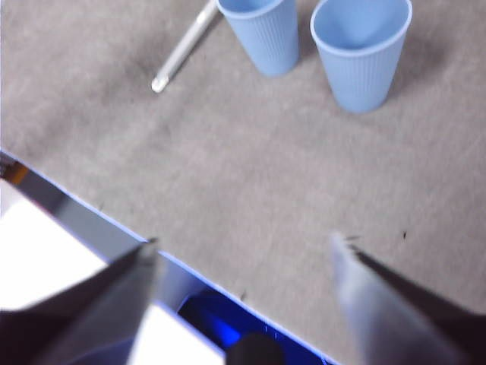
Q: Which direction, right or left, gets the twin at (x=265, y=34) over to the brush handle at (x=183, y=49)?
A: Left
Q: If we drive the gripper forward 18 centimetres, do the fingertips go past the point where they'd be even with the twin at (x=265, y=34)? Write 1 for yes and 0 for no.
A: 0
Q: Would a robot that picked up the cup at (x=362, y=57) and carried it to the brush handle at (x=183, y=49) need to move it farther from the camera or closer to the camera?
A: Farther
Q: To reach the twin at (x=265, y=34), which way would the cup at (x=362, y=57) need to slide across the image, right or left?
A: Left
